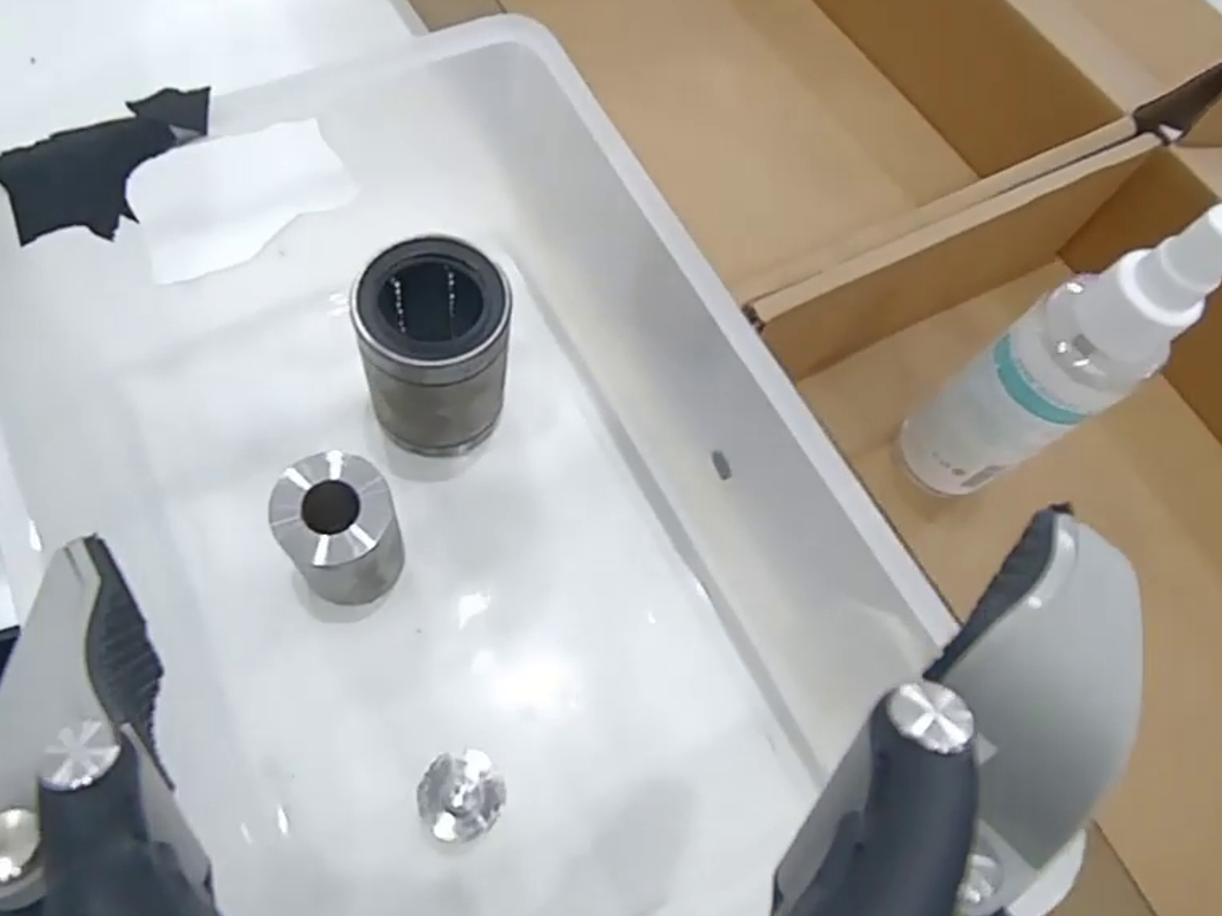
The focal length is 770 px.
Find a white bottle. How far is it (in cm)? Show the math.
Position in the image: (1098, 334)
Edge pixels: (1041, 300), (1121, 397)
Apparent span = √((1121 − 1041)² + (397 − 300)²) = 126 px
Real span ≈ 3.7 cm
Depth = focal length × real span ÷ apparent span = 770 × 3.7 ÷ 126 = 22.6 cm
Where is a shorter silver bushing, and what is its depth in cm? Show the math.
Position in the image: (332, 504)
Edge pixels: (282, 548), (393, 511)
Apparent span = √((393 − 282)² + (548 − 511)²) = 117 px
Real span ≈ 3.5 cm
Depth = focal length × real span ÷ apparent span = 770 × 3.5 ÷ 117 = 23.0 cm
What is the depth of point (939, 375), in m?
0.323
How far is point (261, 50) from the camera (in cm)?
37.6
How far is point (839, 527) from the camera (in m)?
0.202
